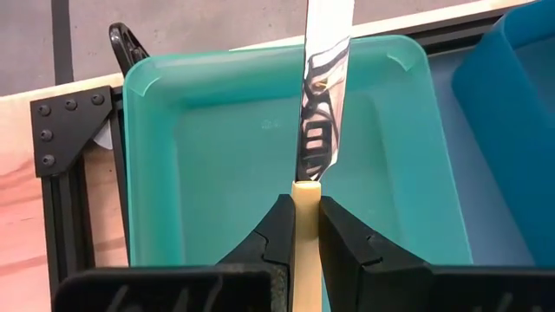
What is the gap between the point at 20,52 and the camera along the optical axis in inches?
46.28

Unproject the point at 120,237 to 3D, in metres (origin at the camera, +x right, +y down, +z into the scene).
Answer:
(-0.125, 0.061, 0.218)

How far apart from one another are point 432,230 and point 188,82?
20.5 centimetres

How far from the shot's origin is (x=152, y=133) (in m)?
0.195

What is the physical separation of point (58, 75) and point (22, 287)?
127.2cm

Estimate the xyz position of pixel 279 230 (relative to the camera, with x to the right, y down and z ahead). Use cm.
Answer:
(0.0, 1.9, 7.6)

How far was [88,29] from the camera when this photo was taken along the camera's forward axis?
1.199m

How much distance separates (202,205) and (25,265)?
0.472 feet

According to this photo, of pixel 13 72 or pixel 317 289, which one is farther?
pixel 13 72

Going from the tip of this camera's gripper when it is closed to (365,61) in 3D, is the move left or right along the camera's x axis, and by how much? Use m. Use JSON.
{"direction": "right", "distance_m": 0.047}

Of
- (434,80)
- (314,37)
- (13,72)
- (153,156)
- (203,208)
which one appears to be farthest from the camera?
(13,72)

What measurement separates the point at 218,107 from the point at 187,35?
1.138 meters

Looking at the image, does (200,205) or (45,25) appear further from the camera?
(45,25)

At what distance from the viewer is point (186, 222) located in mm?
218

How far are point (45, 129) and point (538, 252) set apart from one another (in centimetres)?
39.0

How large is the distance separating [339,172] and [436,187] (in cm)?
7.0

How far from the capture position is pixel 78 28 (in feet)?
3.932

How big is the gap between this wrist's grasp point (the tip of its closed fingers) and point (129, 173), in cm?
10.8

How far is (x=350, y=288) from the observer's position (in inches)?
2.71

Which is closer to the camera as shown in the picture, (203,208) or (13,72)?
(203,208)

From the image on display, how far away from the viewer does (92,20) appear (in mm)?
1206

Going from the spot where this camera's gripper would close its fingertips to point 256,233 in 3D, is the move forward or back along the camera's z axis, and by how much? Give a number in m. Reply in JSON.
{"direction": "back", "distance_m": 0.036}

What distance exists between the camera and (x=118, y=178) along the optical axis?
216mm

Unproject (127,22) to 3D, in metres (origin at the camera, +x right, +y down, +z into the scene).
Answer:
(-0.660, -0.589, 1.206)

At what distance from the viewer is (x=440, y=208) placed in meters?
0.192

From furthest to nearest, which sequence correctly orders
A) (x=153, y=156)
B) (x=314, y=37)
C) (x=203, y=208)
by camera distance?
(x=203, y=208) → (x=153, y=156) → (x=314, y=37)

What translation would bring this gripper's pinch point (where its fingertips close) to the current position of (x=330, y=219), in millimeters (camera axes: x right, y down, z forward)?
(5, -1, -26)
